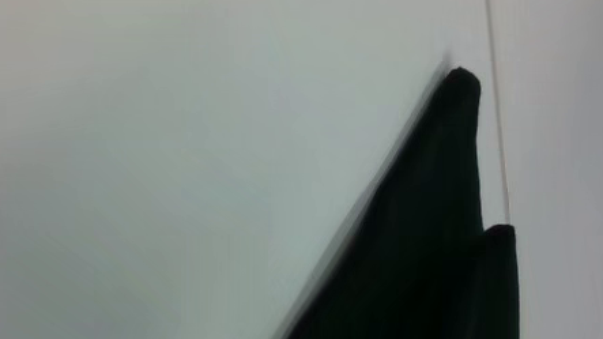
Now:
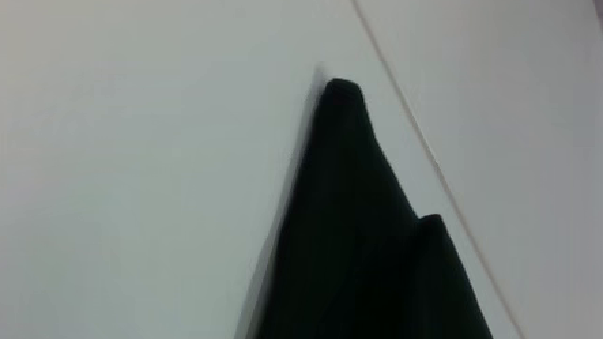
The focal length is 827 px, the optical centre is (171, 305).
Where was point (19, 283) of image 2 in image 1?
[175, 135]
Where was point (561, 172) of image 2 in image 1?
[595, 245]
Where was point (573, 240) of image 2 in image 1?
[585, 312]
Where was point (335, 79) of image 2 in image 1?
[460, 68]
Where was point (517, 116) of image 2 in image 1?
[578, 177]
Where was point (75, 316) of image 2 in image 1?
[207, 188]
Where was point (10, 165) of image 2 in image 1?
[198, 21]
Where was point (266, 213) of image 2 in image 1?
[371, 167]
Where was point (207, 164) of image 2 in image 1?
[341, 98]
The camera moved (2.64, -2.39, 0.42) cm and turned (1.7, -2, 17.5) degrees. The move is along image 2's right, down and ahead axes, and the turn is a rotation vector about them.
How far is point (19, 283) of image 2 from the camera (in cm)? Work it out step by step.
Same point in image 1: (175, 135)
Lens distortion: small
With the camera's turn undone = (175, 135) rotated by (-1.7, 2, -17.5) degrees = (156, 162)
Parallax in x = 156 − 19 = 137 px
Pixels from centre = 156 − 171 = -15 px
Depth = (focal length × move right − pixels from centre × move ahead) ÷ parallax = (827 × 2.64 − (-15) × 0.42) ÷ 137 = (2183.28 − (-6.3)) ÷ 137 = 2189.58 ÷ 137 = 16.0 cm
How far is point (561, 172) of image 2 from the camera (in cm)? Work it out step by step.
Same point in image 1: (595, 245)
Lens distortion: small
With the camera's turn undone = (595, 245) rotated by (-1.7, 2, -17.5) degrees = (595, 138)
Parallax in x = 595 − 561 = 34 px
Pixels from centre = 595 − 171 = 424 px
Depth = (focal length × move right − pixels from centre × move ahead) ÷ parallax = (827 × 2.64 − 424 × 0.42) ÷ 34 = (2183.28 − 178.08) ÷ 34 = 2005.2 ÷ 34 = 59.0 cm
